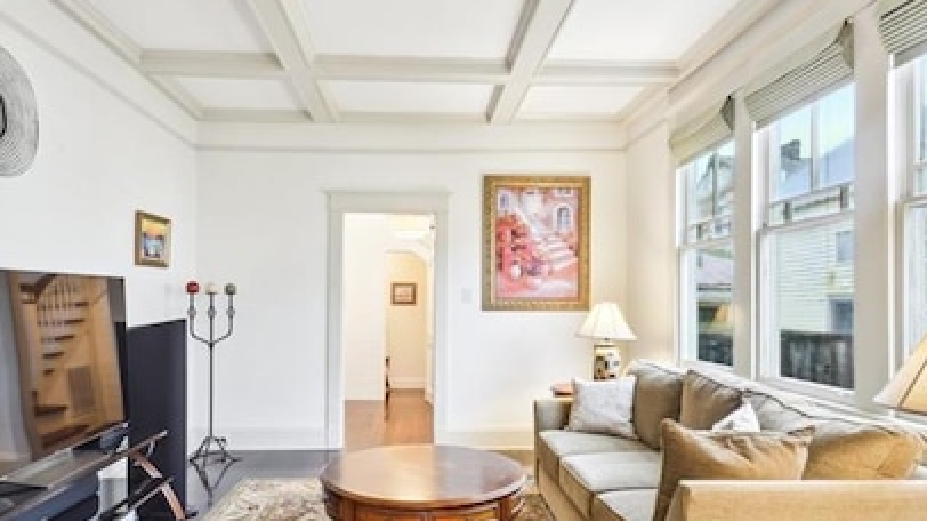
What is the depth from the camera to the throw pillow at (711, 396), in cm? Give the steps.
Edge pixels: (679, 400), (742, 400)
Real span parallel to the image plane ≈ 30.8 cm
Apparent span = 742 - 679 = 63 px
Focal length ≈ 590 px
Depth = focal length * real span / apparent span = 590 * 30.8 / 63 = 288.4 cm
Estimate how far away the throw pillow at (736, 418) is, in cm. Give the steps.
Edge pixels: (710, 427), (761, 427)
Real span parallel to the image plane ≈ 20.7 cm
Apparent span = 761 - 710 = 51 px
Depth = focal length * real span / apparent span = 590 * 20.7 / 51 = 239.5 cm
